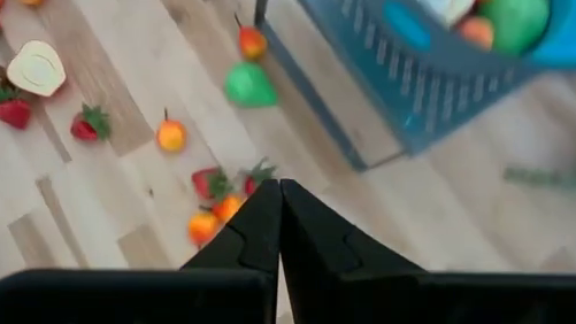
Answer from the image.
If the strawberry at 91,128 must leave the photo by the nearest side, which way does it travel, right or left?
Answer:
Left.
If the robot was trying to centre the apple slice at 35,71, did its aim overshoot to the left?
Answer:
No.
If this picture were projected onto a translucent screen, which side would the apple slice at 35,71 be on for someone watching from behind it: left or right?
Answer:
Right.
